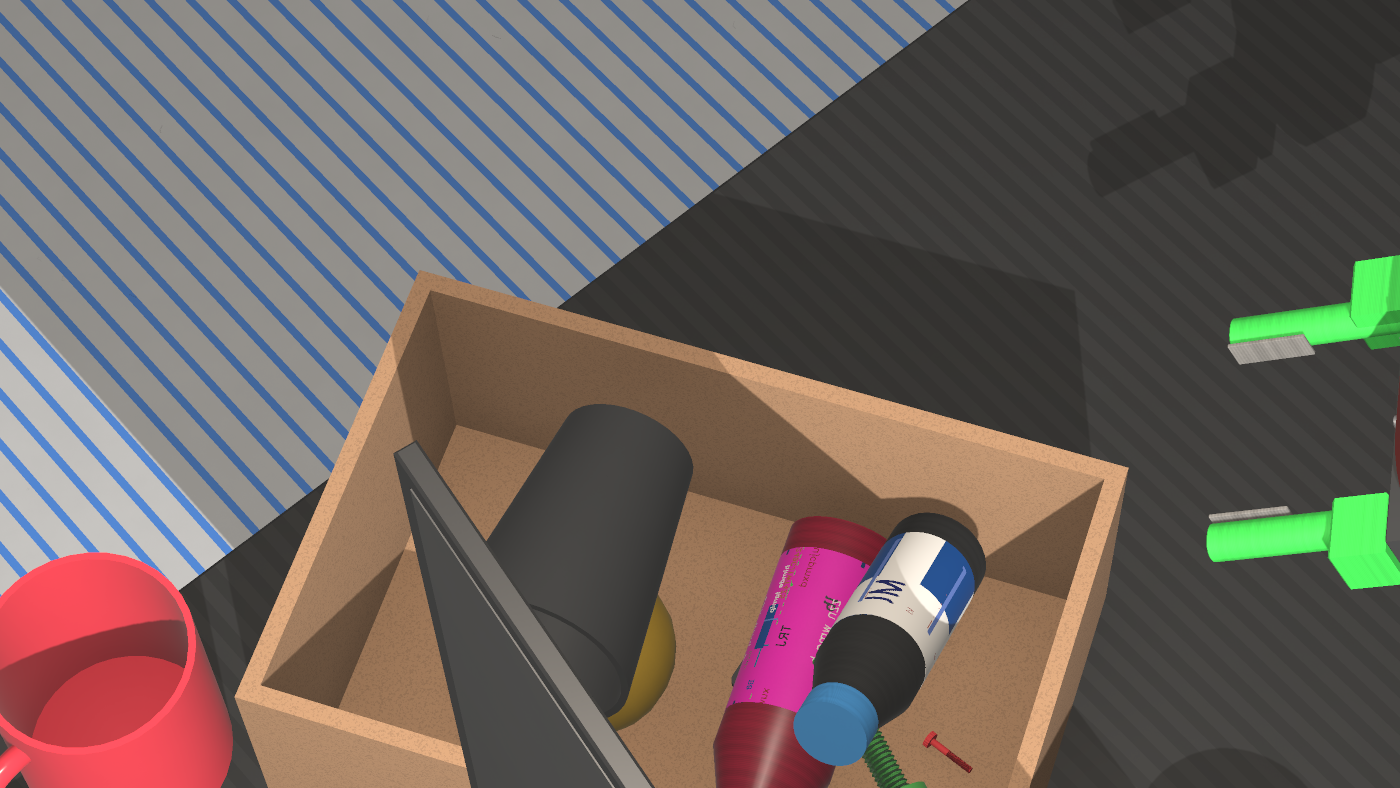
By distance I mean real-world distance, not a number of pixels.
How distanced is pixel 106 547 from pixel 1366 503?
144.4 centimetres

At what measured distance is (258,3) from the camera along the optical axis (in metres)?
2.68

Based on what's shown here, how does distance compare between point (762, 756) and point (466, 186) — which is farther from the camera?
point (466, 186)

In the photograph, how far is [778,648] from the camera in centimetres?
138.4

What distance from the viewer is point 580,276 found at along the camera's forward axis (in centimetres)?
255.1

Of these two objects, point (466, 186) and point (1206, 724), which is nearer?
point (1206, 724)

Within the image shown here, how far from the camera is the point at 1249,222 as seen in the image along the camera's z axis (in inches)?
60.52

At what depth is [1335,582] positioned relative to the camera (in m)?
1.45

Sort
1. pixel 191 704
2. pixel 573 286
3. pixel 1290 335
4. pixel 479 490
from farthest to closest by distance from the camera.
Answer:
pixel 573 286
pixel 479 490
pixel 191 704
pixel 1290 335

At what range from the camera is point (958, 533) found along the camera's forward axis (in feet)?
4.54

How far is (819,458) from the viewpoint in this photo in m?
1.41

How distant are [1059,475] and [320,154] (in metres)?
1.35

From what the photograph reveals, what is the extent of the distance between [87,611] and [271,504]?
41.96 inches

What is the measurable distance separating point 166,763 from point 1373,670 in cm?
50.2

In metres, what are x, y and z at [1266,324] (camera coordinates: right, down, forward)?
(0.206, -0.025, 1.240)

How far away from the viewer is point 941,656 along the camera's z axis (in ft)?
4.71

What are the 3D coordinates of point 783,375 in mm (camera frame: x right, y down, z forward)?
(34, -7, 1369)
